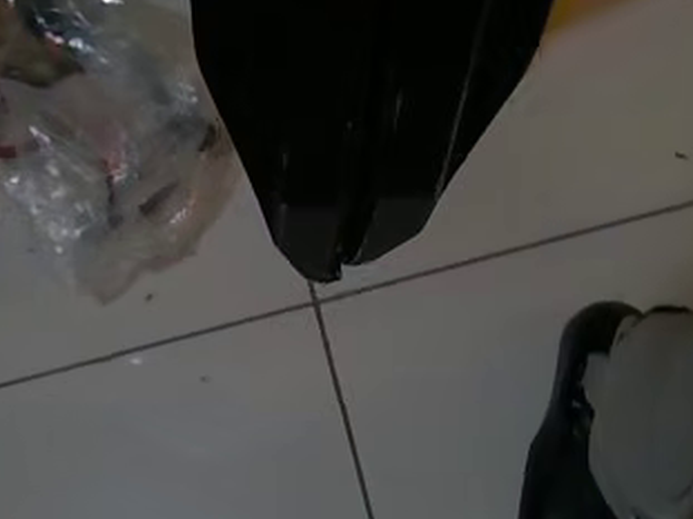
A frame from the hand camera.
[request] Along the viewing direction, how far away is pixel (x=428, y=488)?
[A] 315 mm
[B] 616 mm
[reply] B
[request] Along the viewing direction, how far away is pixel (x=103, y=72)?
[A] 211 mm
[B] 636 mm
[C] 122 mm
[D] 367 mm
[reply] B
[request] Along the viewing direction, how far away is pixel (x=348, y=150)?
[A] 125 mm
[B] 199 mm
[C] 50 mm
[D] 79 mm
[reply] D
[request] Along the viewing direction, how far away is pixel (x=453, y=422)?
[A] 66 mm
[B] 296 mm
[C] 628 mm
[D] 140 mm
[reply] C
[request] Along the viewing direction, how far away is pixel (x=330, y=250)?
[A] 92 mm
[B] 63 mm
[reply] A
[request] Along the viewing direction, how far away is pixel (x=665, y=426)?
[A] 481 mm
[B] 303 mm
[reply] B
